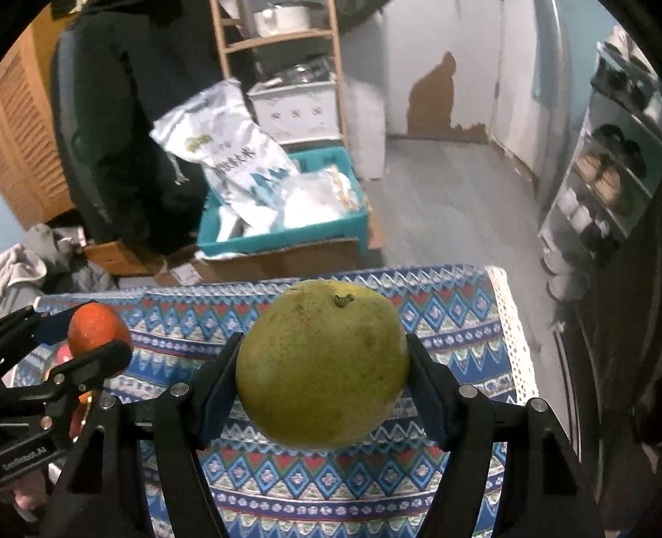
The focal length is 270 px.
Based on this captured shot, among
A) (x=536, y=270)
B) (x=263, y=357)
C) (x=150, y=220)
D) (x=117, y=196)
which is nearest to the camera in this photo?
(x=263, y=357)

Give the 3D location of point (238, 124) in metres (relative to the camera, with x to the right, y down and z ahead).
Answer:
(-0.206, -0.327, 0.509)

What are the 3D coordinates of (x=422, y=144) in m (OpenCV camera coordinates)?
(0.541, -0.735, 1.379)

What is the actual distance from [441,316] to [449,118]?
1479 millimetres

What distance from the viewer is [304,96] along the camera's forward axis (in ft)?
1.810

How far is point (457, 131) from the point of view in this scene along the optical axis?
4.469 feet

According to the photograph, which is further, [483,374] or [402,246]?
[402,246]

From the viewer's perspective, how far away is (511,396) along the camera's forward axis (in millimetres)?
241

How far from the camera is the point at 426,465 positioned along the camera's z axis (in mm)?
228

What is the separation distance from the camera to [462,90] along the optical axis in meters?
1.136

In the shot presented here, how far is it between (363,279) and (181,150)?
0.426 meters

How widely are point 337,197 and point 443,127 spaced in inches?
51.37

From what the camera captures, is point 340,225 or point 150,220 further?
point 150,220

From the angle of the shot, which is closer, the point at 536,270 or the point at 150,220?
the point at 150,220

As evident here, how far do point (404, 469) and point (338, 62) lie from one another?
77.9cm

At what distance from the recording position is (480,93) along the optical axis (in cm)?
112.8

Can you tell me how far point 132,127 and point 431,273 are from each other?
667 millimetres

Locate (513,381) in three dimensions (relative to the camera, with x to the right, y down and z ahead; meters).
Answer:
(0.229, 0.139, 0.252)

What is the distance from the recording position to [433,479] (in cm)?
21.4

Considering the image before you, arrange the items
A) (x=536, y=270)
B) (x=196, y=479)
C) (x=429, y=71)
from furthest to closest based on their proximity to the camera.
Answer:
(x=429, y=71) → (x=536, y=270) → (x=196, y=479)

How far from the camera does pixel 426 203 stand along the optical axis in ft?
3.419

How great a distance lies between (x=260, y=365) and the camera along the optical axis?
84mm

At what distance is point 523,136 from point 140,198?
5.849 ft
